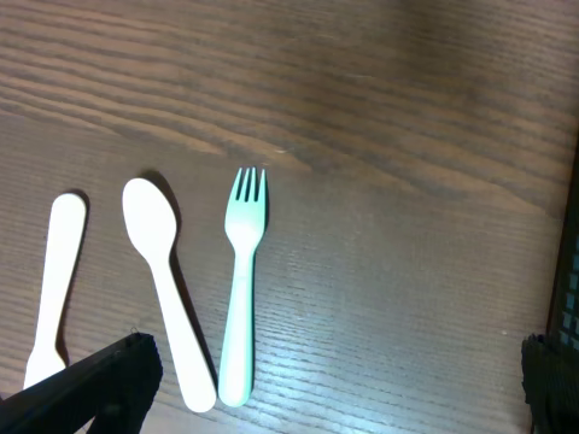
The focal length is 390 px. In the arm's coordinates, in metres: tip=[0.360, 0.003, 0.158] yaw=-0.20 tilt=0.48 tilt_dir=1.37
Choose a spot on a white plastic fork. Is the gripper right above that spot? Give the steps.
White plastic fork: at (245, 211)
Going straight down, the gripper lands at: (334, 274)
Error right in the picture ~ -0.057 m
Error up in the picture ~ 0.041 m
Picture right, in the arm's axes = (cos(yaw), sin(yaw)) = (cos(-0.20), sin(-0.20)) = (0.980, -0.199)
Picture up, in the arm's axes = (-sin(yaw), cos(yaw)) = (0.199, 0.980)
Move = error right * picture right + error up * picture up = -0.057 * (0.980, -0.199) + 0.041 * (0.199, 0.980) = (-0.048, 0.052) m
Goal = tip + move = (0.360, 0.003) + (-0.048, 0.052) = (0.312, 0.055) m
Distance to move = sqrt((-0.048)**2 + 0.052**2) = 0.071 m
Lined up (within 0.02 m)? 0.071 >= 0.02, so no
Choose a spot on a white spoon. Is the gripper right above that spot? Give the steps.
White spoon: at (148, 215)
Going straight down, the gripper lands at: (334, 274)
Error right in the picture ~ -0.122 m
Error up in the picture ~ 0.039 m
Picture right, in the arm's axes = (cos(yaw), sin(yaw)) = (cos(-0.20), sin(-0.20)) = (0.980, -0.199)
Picture up, in the arm's axes = (-sin(yaw), cos(yaw)) = (0.199, 0.980)
Move = error right * picture right + error up * picture up = -0.122 * (0.980, -0.199) + 0.039 * (0.199, 0.980) = (-0.112, 0.062) m
Goal = tip + move = (0.360, 0.003) + (-0.112, 0.062) = (0.248, 0.065) m
Distance to move = sqrt((-0.112)**2 + 0.062**2) = 0.128 m
Lined up (within 0.02 m)? 0.128 >= 0.02, so no
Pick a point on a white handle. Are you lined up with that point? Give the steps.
White handle: at (194, 377)
Going straight down, the gripper lands at: (334, 274)
Error right in the picture ~ -0.093 m
Error up in the picture ~ -0.070 m
Picture right, in the arm's axes = (cos(yaw), sin(yaw)) = (cos(-0.20), sin(-0.20)) = (0.980, -0.199)
Picture up, in the arm's axes = (-sin(yaw), cos(yaw)) = (0.199, 0.980)
Move = error right * picture right + error up * picture up = -0.093 * (0.980, -0.199) + (-0.070) * (0.199, 0.980) = (-0.105, -0.050) m
Goal = tip + move = (0.360, 0.003) + (-0.105, -0.050) = (0.255, -0.047) m
Distance to move = sqrt((-0.105)**2 + (-0.050)**2) = 0.116 m
Lined up (within 0.02 m)? 0.116 >= 0.02, so no
